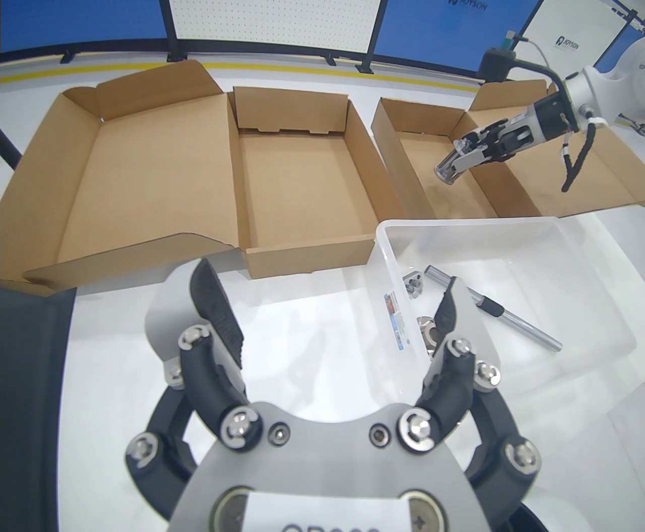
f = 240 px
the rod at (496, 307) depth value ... 33.5 centimeters
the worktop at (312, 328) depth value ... 29.2 centimeters
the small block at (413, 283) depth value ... 33.5 centimeters
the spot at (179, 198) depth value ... 28.8 centimeters
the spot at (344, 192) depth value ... 40.3 centimeters
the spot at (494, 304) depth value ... 33.6 centimeters
